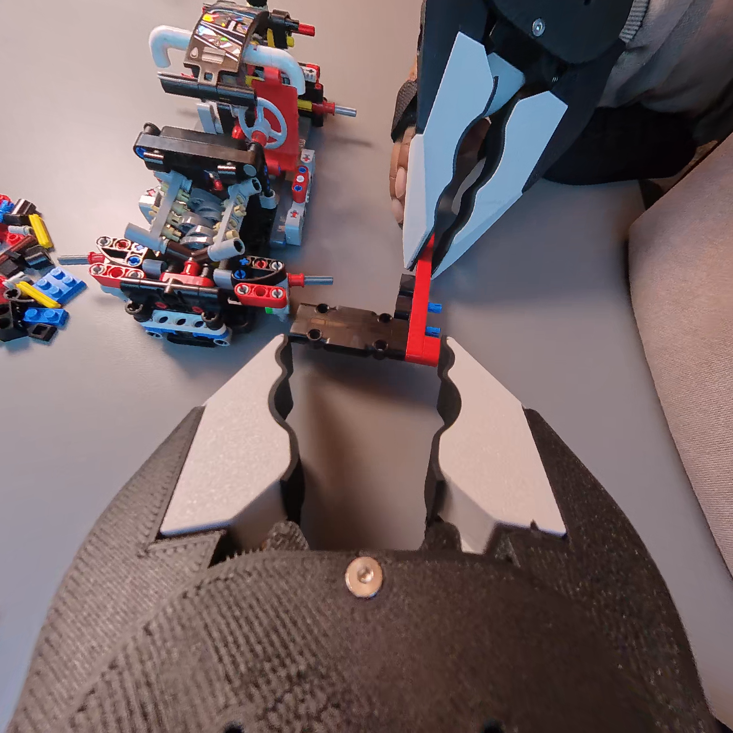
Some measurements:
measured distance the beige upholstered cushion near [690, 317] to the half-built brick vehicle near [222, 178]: 25.7 cm
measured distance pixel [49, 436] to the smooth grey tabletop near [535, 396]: 24.0 cm
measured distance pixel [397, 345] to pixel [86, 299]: 16.5 cm
